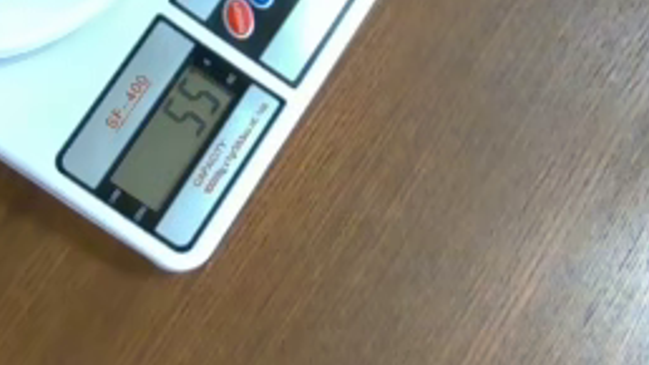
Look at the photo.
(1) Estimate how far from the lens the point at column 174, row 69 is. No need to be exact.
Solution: 29 centimetres.
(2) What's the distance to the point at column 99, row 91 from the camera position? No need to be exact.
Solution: 28 centimetres.
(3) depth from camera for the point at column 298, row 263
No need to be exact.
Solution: 30 centimetres.
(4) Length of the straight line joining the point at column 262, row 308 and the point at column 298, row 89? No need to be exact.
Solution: 8 centimetres.
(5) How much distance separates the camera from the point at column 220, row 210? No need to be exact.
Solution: 28 centimetres.
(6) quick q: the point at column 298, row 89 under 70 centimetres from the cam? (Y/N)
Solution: Y.
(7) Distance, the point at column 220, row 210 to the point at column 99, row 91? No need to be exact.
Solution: 6 centimetres.
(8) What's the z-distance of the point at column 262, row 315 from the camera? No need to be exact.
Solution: 29 centimetres.
